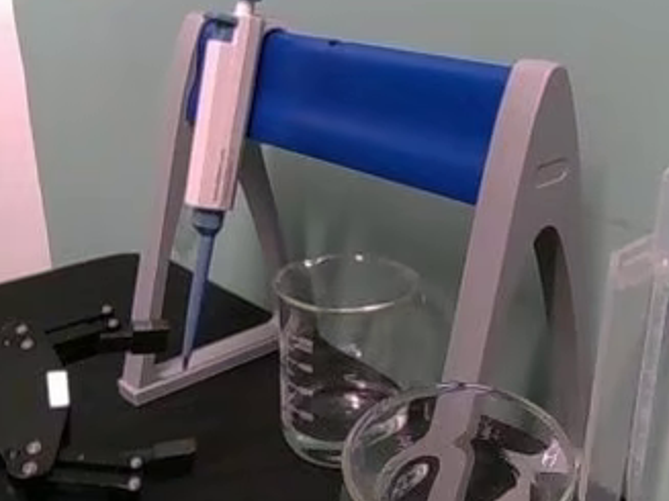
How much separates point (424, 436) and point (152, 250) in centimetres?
42.0

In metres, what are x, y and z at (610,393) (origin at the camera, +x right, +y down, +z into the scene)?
(0.142, 0.074, 0.402)

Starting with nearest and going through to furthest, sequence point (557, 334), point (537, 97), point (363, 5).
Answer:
1. point (537, 97)
2. point (557, 334)
3. point (363, 5)

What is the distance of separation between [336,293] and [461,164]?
19.2cm

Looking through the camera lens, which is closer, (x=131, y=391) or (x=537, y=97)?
(x=537, y=97)

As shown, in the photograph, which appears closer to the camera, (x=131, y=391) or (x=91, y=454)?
(x=91, y=454)

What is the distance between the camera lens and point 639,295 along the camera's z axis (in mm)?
382

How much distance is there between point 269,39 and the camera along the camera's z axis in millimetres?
497

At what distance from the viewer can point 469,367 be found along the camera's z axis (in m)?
0.381

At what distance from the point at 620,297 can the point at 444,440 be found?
0.244m

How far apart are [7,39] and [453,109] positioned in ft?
2.444

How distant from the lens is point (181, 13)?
0.726 metres

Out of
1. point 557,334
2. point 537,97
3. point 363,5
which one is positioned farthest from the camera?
point 363,5

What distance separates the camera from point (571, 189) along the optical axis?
0.391m

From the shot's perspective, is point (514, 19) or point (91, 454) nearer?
point (91, 454)

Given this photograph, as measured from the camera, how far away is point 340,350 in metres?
0.492

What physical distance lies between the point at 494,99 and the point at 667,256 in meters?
0.111

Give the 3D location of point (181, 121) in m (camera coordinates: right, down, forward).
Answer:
(-0.096, -0.082, 0.528)

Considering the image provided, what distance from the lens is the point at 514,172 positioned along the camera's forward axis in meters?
0.361

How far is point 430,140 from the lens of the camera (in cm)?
40.5

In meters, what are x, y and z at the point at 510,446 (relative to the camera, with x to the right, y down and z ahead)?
(0.036, 0.040, 0.161)

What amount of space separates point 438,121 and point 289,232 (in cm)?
30.9

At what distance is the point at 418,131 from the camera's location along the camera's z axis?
41.2cm
